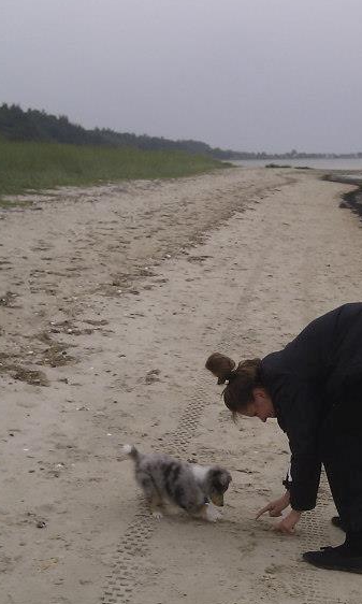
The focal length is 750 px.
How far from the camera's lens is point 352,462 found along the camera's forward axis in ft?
13.2

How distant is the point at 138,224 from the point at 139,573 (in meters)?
11.7

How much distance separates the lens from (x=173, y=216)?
17.2m

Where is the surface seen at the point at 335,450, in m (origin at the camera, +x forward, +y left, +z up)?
(4.03, -0.85, -0.82)

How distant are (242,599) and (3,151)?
815 inches

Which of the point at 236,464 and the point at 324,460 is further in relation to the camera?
the point at 236,464

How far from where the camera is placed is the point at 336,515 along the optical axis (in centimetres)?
475

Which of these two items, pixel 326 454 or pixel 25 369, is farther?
pixel 25 369

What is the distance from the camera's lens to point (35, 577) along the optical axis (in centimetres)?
369

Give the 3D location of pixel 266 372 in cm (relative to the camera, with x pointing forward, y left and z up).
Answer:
(409, -47, -39)

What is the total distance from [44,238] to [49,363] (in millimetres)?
5496

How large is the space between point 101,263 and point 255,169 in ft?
190

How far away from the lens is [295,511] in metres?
4.21

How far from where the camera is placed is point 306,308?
389 inches

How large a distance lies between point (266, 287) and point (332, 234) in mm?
8158

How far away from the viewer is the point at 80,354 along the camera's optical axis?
7.01m

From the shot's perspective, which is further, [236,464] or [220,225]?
[220,225]

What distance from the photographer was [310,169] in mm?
76805

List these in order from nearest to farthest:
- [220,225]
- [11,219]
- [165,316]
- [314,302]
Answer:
[165,316] < [314,302] < [11,219] < [220,225]

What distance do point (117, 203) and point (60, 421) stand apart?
1290cm

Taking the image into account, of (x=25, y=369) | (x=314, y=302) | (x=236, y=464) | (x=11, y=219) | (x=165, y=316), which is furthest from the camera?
(x=11, y=219)

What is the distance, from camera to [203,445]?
5.58m

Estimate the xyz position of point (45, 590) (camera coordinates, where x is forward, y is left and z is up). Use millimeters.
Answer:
(3597, 667, -1412)
